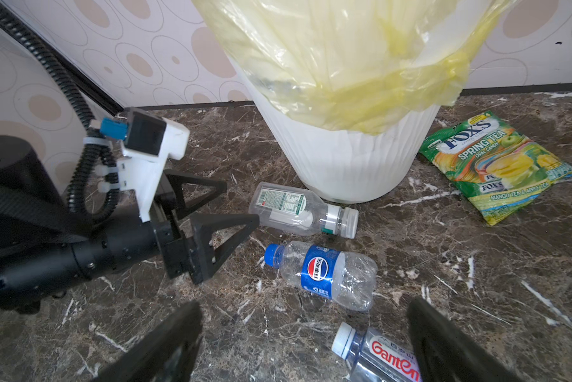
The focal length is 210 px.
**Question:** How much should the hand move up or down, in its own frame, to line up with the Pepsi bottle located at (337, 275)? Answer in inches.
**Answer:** down by 4.4

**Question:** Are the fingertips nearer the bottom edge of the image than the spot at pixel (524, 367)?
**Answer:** no

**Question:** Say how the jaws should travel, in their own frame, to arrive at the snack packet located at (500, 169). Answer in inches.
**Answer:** right by 10.7; down by 0.8; forward by 8.2

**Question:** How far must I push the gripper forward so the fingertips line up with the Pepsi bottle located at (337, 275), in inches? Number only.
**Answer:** 4.8

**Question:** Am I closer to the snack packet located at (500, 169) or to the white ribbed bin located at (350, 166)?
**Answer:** white ribbed bin

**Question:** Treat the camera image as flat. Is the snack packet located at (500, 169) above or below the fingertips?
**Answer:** above

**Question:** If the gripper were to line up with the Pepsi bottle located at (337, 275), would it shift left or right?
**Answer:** right

